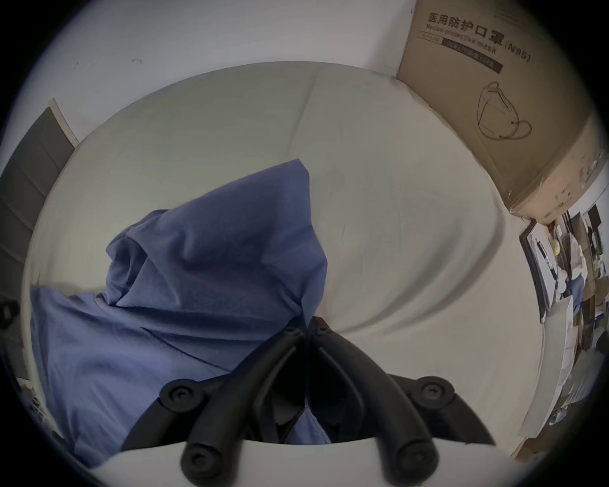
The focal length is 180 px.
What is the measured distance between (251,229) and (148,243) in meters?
0.09

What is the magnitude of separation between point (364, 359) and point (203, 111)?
35.2 cm

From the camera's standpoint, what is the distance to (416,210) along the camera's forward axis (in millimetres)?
142

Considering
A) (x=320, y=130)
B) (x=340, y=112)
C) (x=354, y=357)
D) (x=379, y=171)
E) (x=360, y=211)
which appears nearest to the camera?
(x=354, y=357)

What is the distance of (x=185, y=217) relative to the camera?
0.12 meters

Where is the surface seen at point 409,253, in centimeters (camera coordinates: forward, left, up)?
(12.4, -8.2, -0.7)

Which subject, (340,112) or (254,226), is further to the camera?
(340,112)

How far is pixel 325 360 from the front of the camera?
0.226ft

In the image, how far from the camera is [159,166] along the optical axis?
15.3cm

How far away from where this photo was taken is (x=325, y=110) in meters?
0.21

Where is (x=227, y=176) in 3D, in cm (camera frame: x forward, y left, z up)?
(14.6, 6.9, 6.1)

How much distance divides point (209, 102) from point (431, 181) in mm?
360

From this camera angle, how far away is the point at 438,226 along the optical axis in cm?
13.7

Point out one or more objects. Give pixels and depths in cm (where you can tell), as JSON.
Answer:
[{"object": "cardboard box", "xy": [500, 108]}, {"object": "shirt", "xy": [204, 257], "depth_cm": 11.8}]

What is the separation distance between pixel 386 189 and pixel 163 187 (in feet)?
0.71

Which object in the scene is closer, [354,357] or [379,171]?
[354,357]

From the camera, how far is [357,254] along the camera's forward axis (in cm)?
12.2

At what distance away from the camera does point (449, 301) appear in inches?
4.42
